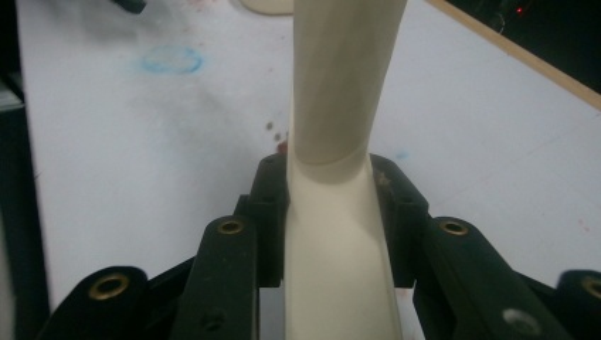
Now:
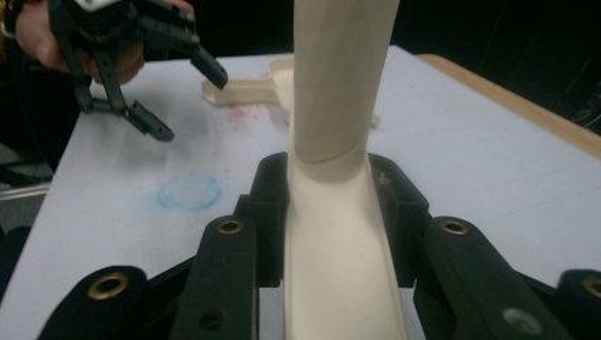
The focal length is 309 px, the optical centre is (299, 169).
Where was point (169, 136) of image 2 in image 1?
[140, 7]
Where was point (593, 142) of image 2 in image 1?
[490, 35]
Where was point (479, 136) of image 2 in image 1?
[411, 24]
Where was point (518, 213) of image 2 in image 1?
[437, 76]
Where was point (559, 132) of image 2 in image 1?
[468, 26]
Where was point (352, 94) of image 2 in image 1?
moved
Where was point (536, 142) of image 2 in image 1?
[452, 30]
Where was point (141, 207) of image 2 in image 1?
[128, 71]
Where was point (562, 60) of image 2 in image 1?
out of view
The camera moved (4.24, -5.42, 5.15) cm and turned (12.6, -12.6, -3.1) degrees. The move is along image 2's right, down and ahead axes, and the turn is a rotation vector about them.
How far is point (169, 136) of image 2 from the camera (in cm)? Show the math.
Same point in image 1: (140, 7)
Lens distortion: small
Without the rotation = (140, 7) rotated by (-12.6, 12.6, 3.1) degrees = (233, 89)
Shift in x = 233 − 169 = 64 px
Pixels from centre = 233 − 299 = -66 px
Depth = (focal length × move right − pixels from centre × move ahead) ÷ shift = (309 × 4.24 − (-66) × 5.15) ÷ 64 = (1310.16 − (-339.9)) ÷ 64 = 1650.06 ÷ 64 = 25.8 cm
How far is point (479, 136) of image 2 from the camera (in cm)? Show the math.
Same point in image 1: (411, 24)
Lens distortion: small
Without the rotation = (411, 24) rotated by (-12.6, 12.6, 3.1) degrees = (490, 97)
Shift in y = 97 − 136 = -39 px
Pixels from centre = 97 − 169 = -72 px
Depth = (focal length × move down − pixels from centre × move ahead) ÷ shift = (309 × (-5.42) − (-72) × 5.15) ÷ (-39) = (-1674.78 − (-370.8)) ÷ (-39) = -1303.98 ÷ (-39) = 33.4 cm
